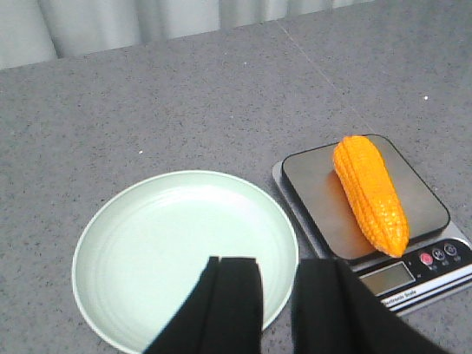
Question: What's the grasp width for the corn (inches)?
Answer: 1.7 inches

